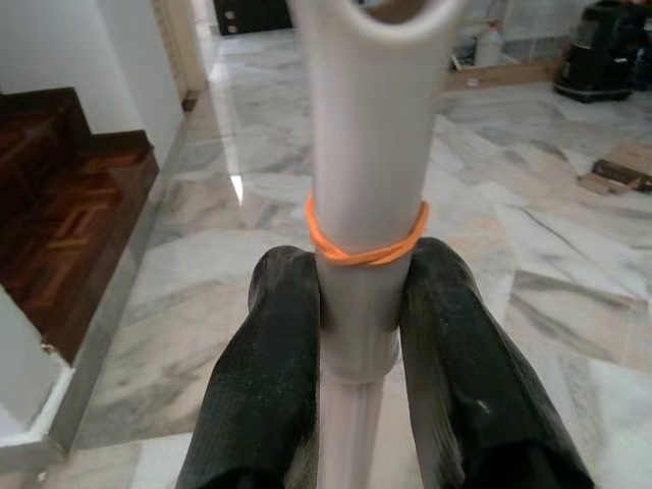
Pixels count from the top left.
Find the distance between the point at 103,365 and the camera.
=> 0.994 m
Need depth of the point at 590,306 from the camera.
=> 1.029 m
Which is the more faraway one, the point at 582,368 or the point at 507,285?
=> the point at 507,285
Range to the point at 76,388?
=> 0.883 m
